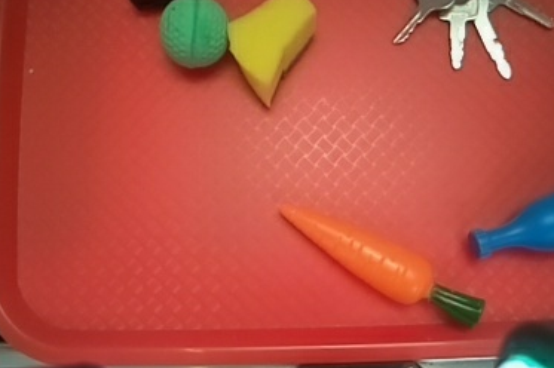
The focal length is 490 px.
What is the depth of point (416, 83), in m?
0.326
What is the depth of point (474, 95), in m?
0.325
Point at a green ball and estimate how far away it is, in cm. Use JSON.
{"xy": [195, 27], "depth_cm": 29.6}
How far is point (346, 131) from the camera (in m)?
0.323
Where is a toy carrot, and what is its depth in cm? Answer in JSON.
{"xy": [373, 263], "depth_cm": 29.7}
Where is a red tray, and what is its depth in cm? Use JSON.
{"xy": [317, 307], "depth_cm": 31.2}
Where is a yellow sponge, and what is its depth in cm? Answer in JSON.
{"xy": [272, 39], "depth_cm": 30.5}
